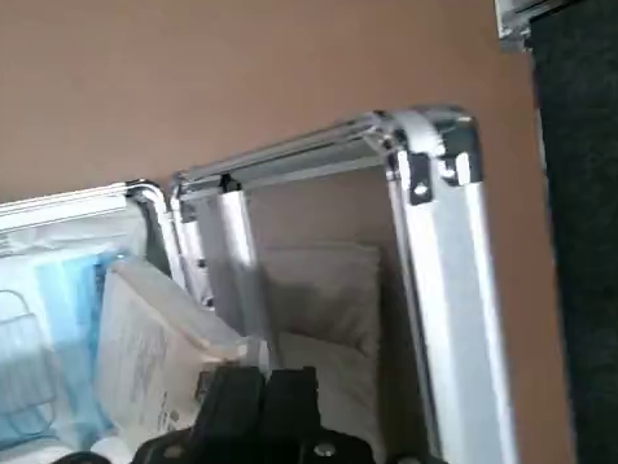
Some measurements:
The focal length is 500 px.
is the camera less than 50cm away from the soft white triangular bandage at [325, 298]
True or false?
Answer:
true
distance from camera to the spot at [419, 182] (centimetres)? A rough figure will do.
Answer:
The camera is 13cm from the spot at [419, 182].
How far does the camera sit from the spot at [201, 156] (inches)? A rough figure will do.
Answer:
It's roughly 15in from the lens.
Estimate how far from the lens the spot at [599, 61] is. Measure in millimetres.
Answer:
Looks like 579mm.
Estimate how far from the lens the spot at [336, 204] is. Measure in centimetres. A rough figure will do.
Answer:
About 20cm.
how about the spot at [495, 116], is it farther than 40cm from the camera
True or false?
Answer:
true
